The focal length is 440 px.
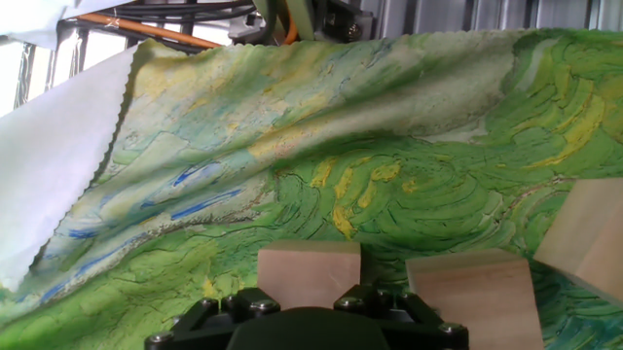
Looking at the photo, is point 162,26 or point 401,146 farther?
point 162,26

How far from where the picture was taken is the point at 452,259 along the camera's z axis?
0.273m

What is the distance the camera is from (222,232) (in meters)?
0.308

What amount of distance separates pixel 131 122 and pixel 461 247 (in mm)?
247

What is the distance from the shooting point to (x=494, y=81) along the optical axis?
11.36 inches

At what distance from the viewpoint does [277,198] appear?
1.007 feet

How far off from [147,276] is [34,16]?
20.9 cm

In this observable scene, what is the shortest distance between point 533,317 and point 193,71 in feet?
0.835

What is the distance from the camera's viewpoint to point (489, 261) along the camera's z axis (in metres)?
0.247

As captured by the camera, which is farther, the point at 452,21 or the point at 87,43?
the point at 87,43

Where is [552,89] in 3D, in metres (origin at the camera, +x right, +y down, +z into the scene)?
(0.157, -0.053, 0.291)

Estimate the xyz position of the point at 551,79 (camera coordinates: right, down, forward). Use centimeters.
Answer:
(15.5, -6.0, 28.9)

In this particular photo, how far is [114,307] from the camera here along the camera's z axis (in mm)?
307

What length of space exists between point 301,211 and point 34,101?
20.8 cm

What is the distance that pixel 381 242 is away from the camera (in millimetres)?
300

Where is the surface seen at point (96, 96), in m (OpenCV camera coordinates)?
(-0.156, -0.053, 0.317)

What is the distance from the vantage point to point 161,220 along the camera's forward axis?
312 millimetres

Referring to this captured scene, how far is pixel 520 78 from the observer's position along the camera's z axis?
28.8 centimetres

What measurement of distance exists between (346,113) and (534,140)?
0.127 meters

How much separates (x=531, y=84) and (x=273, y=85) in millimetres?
171
